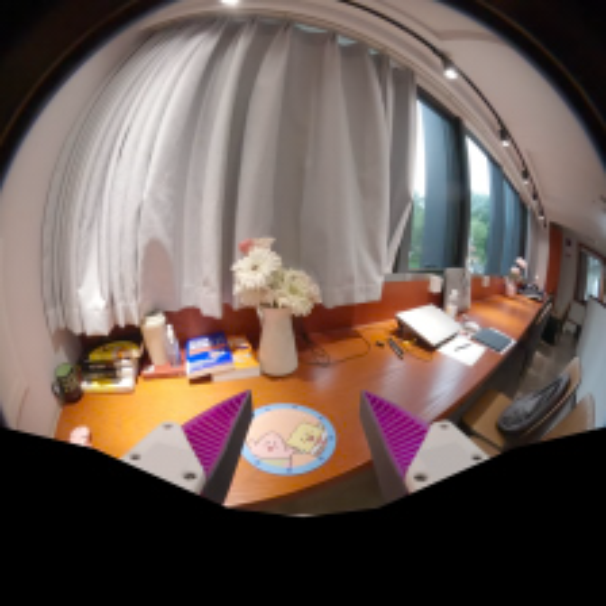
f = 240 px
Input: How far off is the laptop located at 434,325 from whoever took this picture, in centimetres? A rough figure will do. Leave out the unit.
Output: 94
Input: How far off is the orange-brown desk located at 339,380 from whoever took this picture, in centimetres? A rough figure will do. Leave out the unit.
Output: 68
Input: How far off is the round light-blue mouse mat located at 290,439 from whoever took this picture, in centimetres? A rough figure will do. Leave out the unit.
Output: 45
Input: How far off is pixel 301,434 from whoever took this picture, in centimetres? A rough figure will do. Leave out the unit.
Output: 47
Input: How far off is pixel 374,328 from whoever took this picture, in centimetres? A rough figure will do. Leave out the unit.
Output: 104
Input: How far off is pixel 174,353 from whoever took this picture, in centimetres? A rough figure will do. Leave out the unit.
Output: 62
